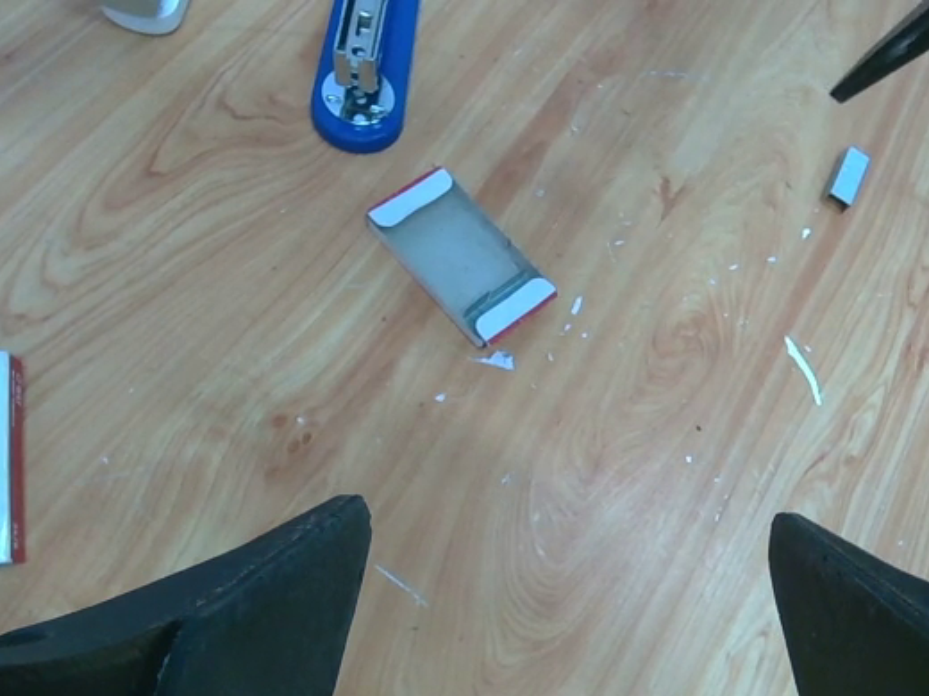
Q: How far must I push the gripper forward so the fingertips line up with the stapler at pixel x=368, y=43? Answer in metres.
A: 0.204 m
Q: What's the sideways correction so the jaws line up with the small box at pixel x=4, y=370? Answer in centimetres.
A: left by 18.1 cm
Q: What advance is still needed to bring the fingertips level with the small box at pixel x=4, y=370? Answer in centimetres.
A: 7.2 cm
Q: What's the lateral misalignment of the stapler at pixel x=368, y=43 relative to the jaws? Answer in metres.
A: left by 0.081 m
